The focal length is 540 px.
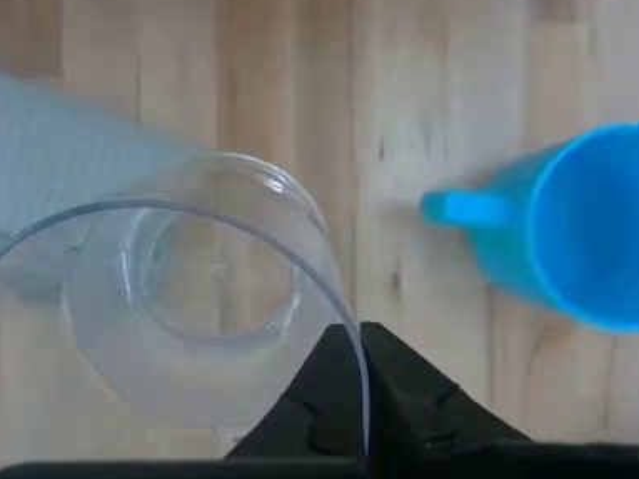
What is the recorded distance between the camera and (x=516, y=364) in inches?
12.54

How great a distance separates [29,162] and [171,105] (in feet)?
0.268

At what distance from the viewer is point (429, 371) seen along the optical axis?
0.083 m

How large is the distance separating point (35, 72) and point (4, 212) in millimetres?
84

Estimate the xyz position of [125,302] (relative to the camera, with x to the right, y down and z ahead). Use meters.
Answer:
(-0.059, 0.019, 0.161)

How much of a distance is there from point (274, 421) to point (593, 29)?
1.085 feet

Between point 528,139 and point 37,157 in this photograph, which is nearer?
point 37,157

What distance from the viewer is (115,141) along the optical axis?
0.282 meters

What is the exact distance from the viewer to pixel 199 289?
0.305 meters

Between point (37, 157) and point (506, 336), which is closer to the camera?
point (37, 157)

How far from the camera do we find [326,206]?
310 millimetres

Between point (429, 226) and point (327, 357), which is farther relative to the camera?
point (429, 226)

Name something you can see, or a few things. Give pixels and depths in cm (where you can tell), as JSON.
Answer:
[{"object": "blue mug", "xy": [633, 222], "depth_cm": 28.0}, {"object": "small clear cup", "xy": [157, 309]}]

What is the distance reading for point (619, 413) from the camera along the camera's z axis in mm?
322

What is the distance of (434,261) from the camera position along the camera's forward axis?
0.315 metres

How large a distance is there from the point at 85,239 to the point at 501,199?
0.168 m

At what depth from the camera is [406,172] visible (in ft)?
1.026

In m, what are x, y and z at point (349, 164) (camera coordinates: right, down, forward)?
(0.017, -0.043, 0.311)
